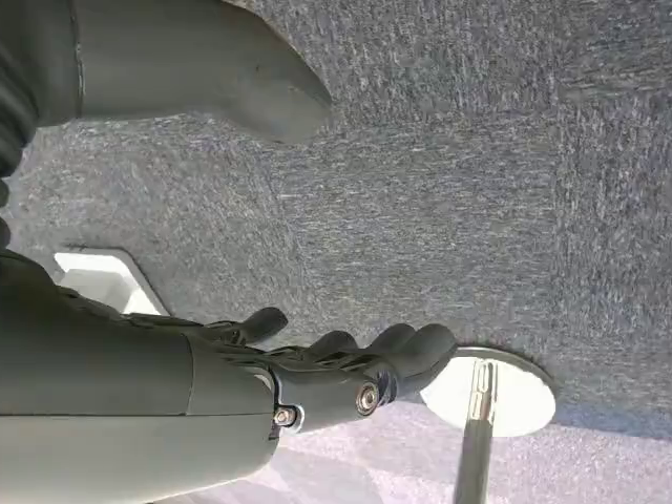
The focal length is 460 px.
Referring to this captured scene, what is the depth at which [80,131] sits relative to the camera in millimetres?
925

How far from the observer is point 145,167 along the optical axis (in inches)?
37.02

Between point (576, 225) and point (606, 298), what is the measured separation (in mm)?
180

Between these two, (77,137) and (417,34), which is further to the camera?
(77,137)

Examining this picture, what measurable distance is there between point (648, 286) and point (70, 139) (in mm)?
1149

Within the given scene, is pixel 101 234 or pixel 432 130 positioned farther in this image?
pixel 101 234

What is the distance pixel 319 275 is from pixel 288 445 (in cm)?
98.8

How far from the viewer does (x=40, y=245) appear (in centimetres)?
125.0

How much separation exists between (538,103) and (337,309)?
0.619 m

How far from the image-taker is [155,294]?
1250 mm

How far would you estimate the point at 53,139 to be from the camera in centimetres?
96.4

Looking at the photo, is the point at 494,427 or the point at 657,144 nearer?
the point at 657,144

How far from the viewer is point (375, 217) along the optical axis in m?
0.855

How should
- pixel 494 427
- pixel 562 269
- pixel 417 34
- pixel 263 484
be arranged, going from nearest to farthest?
pixel 417 34, pixel 562 269, pixel 494 427, pixel 263 484

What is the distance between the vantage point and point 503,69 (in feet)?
2.027

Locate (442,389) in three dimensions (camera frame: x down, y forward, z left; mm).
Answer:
(329, 1088, -255)

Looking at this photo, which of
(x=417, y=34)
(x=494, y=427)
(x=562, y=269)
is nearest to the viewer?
(x=417, y=34)

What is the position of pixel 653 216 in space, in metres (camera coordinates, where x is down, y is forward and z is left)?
(-0.054, 0.694, -0.485)

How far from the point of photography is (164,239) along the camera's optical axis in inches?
42.55

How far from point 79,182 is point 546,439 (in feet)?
4.328

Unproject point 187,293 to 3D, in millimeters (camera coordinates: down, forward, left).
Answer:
(111, 1204, 396)

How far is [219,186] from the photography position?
91.6 centimetres

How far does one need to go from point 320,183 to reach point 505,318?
467mm
